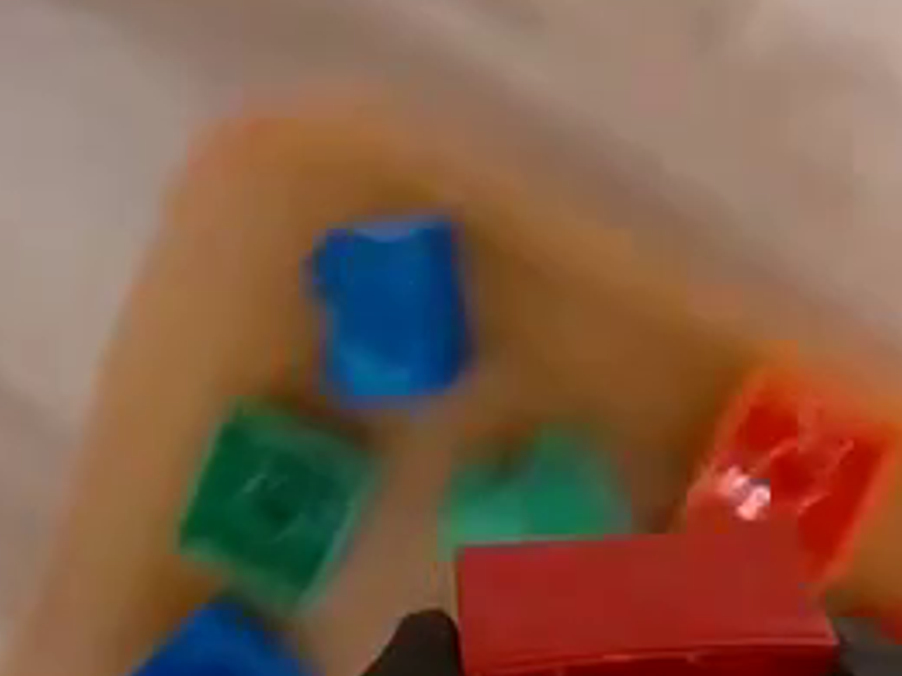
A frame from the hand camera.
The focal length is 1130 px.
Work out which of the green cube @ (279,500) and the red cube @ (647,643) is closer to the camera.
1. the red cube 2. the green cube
1
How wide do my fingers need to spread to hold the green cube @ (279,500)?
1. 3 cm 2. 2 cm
1
